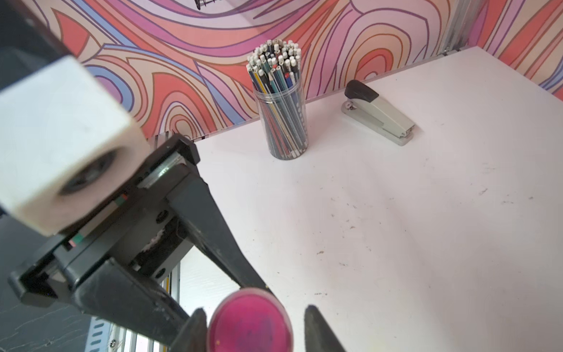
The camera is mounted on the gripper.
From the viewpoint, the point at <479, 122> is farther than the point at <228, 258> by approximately 35.7 cm.
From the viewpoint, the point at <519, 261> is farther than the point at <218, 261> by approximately 21.4 cm.
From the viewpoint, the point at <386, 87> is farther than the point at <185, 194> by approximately 44.4 cm.
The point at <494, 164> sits 42.3 cm from the camera.
